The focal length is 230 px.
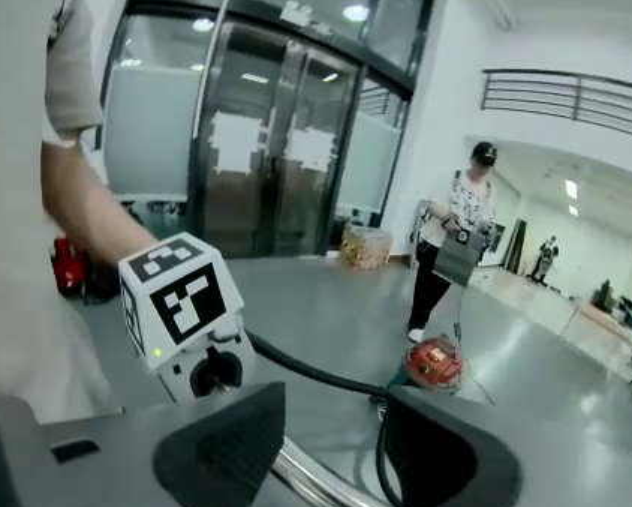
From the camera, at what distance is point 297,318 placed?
1.801 meters

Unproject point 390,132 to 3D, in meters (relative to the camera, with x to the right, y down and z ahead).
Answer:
(1.080, -1.834, 3.129)

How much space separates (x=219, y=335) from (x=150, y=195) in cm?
262.5

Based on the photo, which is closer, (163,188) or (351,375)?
(351,375)

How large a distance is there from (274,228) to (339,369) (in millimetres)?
1991

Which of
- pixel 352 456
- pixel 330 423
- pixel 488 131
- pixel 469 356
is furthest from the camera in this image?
pixel 488 131

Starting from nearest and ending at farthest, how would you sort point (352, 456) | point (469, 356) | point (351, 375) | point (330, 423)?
point (352, 456), point (330, 423), point (351, 375), point (469, 356)

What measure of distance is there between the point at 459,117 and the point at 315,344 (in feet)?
13.462

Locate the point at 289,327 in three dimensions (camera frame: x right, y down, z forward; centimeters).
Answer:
(-20.7, 56.4, 167.2)

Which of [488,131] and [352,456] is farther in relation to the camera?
[488,131]

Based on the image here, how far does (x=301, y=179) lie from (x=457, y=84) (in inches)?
118.16

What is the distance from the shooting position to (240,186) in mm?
2492

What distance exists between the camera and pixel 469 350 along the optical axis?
1646 millimetres

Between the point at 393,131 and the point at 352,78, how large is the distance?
1.007 m

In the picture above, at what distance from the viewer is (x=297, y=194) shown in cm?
283.8

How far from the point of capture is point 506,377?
131.9cm

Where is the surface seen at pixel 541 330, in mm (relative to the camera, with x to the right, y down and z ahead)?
(3101, 995, 2156)

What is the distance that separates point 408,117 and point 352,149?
42.05 inches

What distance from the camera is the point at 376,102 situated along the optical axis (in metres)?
2.905

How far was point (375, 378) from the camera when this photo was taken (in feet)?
4.199

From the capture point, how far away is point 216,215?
2483 millimetres

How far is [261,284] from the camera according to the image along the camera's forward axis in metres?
2.244

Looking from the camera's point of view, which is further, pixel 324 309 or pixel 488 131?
pixel 488 131
